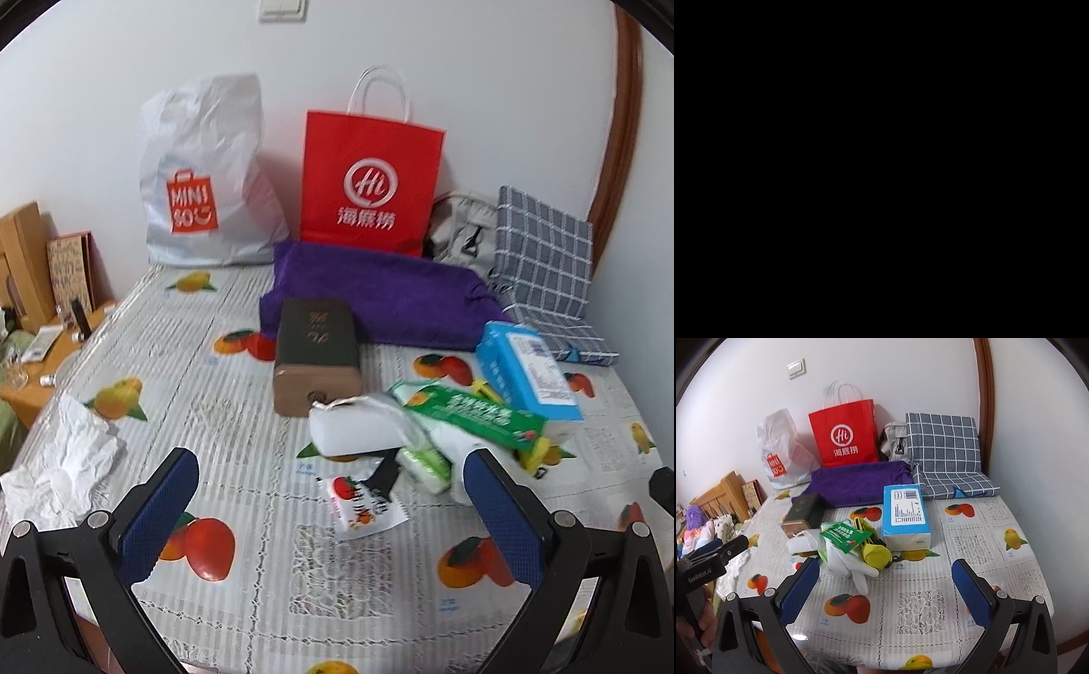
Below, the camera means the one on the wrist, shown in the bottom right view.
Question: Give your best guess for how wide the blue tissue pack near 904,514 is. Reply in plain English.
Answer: The blue tissue pack near 904,514: about 88mm.

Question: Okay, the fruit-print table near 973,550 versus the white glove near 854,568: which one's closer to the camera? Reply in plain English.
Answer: The white glove is closest.

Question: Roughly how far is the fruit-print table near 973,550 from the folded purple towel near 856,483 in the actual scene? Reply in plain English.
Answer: Around 410mm.

